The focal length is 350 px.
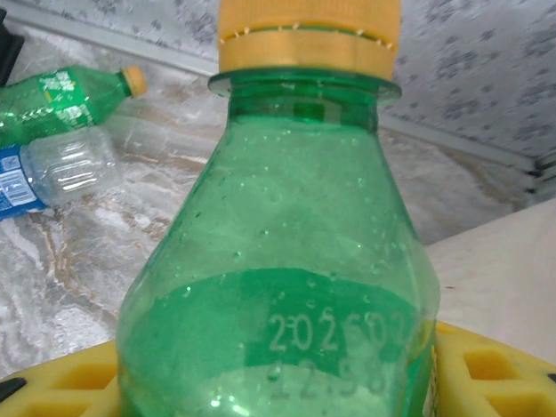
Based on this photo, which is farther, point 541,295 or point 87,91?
point 87,91

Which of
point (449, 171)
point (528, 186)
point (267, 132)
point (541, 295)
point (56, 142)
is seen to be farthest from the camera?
point (528, 186)

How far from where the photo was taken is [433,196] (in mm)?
458

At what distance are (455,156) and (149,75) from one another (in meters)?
0.419

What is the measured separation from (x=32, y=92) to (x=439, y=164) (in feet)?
1.572

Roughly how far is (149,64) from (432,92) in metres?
0.357

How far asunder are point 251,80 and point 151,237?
1.093 feet

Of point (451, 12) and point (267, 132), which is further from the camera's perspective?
point (451, 12)

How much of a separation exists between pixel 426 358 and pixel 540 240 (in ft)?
0.568

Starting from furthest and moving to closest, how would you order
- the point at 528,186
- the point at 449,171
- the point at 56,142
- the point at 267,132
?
the point at 528,186, the point at 449,171, the point at 56,142, the point at 267,132

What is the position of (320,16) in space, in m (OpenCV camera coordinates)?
(0.008, -0.034, 0.061)

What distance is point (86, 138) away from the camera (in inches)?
12.57

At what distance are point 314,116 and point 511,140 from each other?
0.567 meters

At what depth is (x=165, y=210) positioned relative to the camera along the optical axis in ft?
1.235

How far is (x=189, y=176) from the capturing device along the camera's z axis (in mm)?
392

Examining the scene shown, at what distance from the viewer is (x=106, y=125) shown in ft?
1.267

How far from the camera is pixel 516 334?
18.0 cm

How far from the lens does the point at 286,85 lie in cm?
6.3

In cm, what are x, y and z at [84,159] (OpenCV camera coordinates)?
(-17.6, -4.5, 31.5)

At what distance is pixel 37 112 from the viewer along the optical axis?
321 mm

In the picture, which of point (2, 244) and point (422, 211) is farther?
point (422, 211)

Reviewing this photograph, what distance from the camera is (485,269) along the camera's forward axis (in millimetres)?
228

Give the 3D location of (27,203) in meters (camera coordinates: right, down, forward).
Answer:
(-0.223, -0.005, 0.306)
